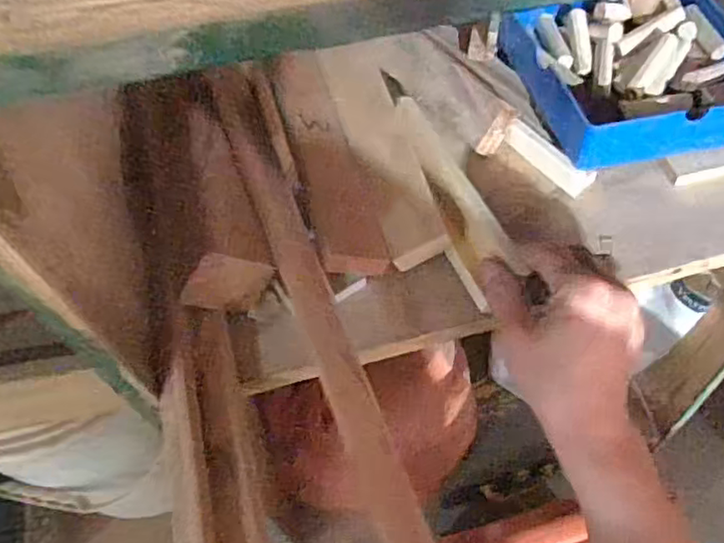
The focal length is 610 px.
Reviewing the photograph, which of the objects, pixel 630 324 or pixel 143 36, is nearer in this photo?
pixel 143 36

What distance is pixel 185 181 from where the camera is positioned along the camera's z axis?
43.8 centimetres

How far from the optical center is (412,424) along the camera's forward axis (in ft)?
2.307

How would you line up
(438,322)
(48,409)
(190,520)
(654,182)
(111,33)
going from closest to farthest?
(111,33) < (190,520) < (438,322) < (654,182) < (48,409)

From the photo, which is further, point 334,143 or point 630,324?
point 334,143

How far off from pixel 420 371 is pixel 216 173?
1.201ft

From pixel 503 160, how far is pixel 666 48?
167 millimetres

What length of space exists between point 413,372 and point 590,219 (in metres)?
0.327

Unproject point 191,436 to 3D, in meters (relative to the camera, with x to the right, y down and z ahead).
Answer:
(-0.092, 0.094, 0.352)

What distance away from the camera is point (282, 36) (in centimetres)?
20.5

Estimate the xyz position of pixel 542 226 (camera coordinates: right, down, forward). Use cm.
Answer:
(14.0, -3.4, 45.4)

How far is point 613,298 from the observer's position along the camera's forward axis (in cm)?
33.2

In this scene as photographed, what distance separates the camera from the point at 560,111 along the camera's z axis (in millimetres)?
464

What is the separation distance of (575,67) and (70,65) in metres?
0.432

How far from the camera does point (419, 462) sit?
2.295 feet

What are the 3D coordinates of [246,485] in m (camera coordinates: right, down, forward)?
(-0.062, 0.121, 0.345)

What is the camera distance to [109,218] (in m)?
0.418

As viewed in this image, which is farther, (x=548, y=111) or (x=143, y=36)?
(x=548, y=111)

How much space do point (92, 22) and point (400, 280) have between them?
271 mm

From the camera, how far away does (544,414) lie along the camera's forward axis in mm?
330

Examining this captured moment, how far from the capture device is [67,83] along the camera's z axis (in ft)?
0.667

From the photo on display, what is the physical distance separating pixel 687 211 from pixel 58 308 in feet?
1.383

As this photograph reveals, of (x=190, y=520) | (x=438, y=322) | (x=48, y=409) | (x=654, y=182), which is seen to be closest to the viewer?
(x=190, y=520)
